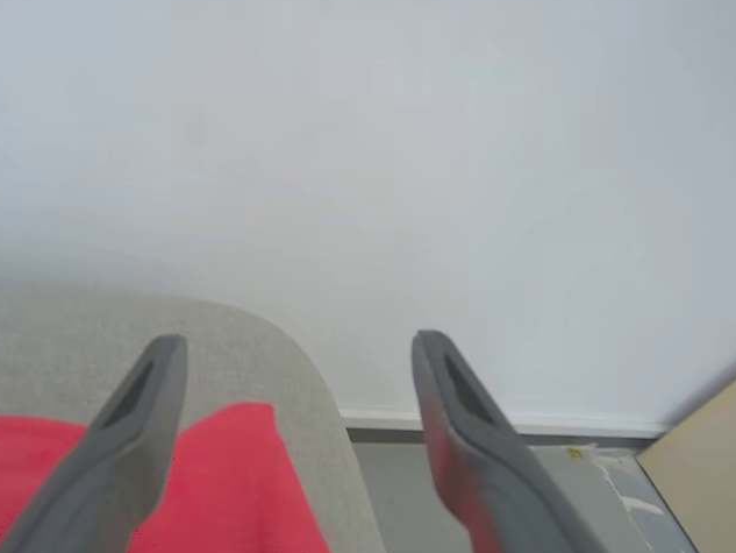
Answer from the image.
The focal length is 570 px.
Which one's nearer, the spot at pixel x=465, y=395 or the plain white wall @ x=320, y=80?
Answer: The spot at pixel x=465, y=395 is nearer.
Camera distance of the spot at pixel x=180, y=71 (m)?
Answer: Around 0.409 meters.
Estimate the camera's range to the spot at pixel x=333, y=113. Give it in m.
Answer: The depth is 0.461 meters.
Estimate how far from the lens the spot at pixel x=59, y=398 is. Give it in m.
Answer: Around 0.243 meters.
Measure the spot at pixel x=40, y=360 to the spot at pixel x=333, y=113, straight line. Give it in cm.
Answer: Around 29.3 centimeters.
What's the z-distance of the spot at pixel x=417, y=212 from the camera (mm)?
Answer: The camera is 541 millimeters from the spot at pixel x=417, y=212.
